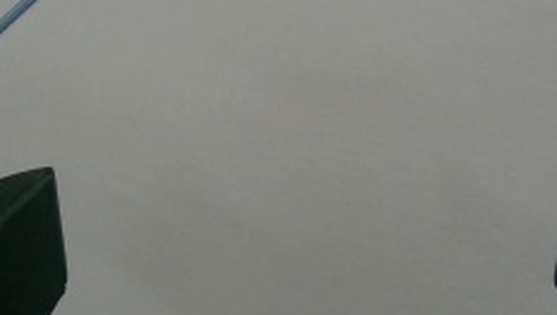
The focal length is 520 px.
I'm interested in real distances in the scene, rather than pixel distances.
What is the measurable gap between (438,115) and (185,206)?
0.11m

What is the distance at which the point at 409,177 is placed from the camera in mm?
195

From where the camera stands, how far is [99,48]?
24.4 centimetres

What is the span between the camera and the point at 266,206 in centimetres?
19.3

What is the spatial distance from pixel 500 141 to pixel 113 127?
15.6 cm

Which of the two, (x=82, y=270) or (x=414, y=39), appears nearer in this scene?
(x=82, y=270)

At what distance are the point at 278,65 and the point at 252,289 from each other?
0.333 feet

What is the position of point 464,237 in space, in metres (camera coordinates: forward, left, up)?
(0.181, -0.064, -0.028)

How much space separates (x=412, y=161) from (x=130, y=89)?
0.408 ft

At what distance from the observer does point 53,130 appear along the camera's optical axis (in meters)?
0.22

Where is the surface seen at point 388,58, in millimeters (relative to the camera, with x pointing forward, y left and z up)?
(228, -47, 43)

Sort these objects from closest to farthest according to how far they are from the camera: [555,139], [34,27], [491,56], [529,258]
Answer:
[529,258]
[555,139]
[491,56]
[34,27]

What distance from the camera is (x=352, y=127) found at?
0.21 m

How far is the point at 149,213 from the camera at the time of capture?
194 mm

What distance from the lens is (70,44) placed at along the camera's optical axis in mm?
247

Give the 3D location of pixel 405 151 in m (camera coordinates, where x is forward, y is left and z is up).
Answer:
(0.201, -0.048, 0.002)

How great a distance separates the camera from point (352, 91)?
21.9cm

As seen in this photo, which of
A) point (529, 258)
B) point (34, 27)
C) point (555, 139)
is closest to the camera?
point (529, 258)

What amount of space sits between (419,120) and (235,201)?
0.263 ft

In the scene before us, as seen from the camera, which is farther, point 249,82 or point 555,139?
point 249,82

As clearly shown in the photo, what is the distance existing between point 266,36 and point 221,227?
0.317ft

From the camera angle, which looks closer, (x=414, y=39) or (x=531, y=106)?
(x=531, y=106)

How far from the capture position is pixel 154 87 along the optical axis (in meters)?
0.23
